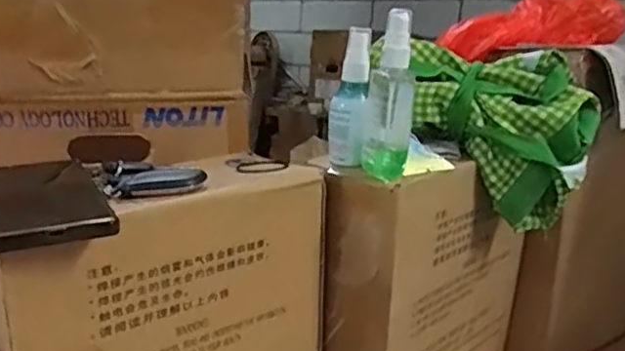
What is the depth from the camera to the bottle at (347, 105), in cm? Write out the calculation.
Edges: (355, 27), (341, 167)
True size across the line of sight ≈ 12.3 cm
Size in the image = √((355 - 341)² + (167 - 27)²) = 141 px
Focal length ≈ 640 px
Depth = focal length × true size / size in the image = 640 × 12.3 / 141 = 55.8 cm
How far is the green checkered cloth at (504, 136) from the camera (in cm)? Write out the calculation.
Edges: (518, 53), (518, 232)
True size across the line of sight ≈ 17.9 cm
Size in the image = 232 - 53 = 179 px
Depth = focal length × true size / size in the image = 640 × 17.9 / 179 = 64.0 cm
